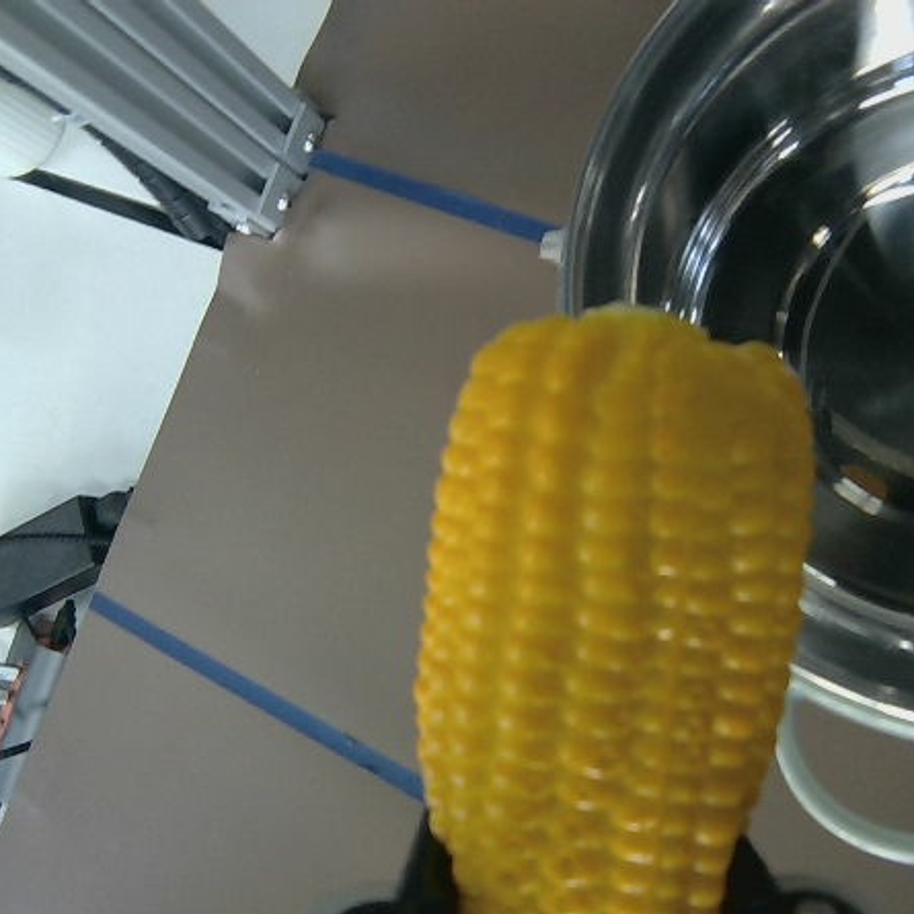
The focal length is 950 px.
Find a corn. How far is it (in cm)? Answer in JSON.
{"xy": [619, 545], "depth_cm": 11.1}
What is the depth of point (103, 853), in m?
0.464
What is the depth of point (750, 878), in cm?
12.4
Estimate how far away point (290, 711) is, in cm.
43.9
